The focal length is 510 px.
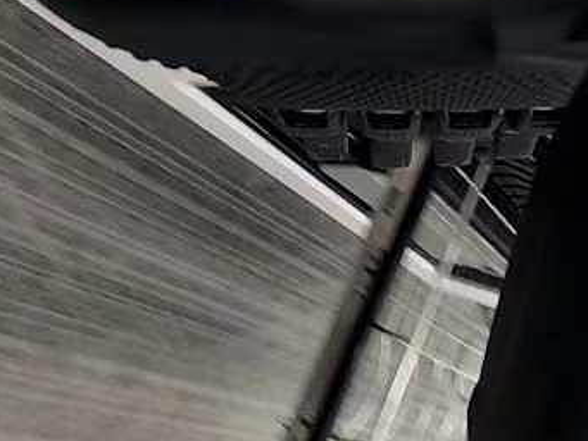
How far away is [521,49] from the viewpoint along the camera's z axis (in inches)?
2.12

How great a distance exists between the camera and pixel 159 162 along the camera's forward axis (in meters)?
0.729

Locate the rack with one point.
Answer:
(399, 376)

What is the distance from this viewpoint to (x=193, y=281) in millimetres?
780

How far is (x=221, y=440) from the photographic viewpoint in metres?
0.843

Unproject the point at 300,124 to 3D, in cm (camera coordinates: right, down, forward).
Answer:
(0.2, -2.0, 10.9)

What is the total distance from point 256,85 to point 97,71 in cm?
65.2

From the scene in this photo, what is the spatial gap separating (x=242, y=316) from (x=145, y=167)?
26.8 cm

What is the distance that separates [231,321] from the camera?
82.5cm

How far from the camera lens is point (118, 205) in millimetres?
706

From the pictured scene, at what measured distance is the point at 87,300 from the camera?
0.698 meters

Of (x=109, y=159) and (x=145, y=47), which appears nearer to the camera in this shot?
(x=145, y=47)

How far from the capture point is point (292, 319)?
894mm

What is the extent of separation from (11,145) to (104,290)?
0.640 feet

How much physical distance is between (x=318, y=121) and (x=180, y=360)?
730 mm

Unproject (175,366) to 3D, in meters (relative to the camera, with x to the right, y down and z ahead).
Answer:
(-0.165, 0.211, 0.782)

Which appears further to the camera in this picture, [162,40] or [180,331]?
[180,331]
